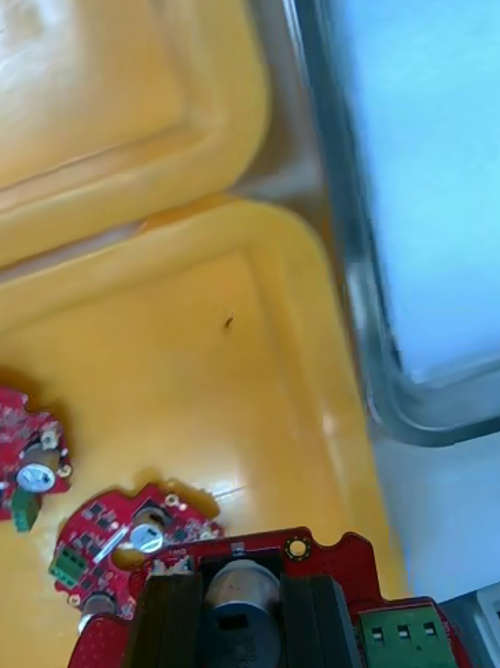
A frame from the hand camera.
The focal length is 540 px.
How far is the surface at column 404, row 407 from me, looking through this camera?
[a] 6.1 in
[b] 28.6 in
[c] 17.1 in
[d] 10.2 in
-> [d]
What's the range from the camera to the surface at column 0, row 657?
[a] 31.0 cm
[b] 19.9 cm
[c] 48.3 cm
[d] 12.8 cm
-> [a]
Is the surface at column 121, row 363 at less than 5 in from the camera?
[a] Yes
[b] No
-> [b]
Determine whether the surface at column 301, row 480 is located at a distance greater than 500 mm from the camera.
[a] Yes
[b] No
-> [b]
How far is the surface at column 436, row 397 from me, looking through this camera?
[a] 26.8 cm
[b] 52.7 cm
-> [a]
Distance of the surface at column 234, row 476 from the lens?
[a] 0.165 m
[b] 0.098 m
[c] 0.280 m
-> [c]
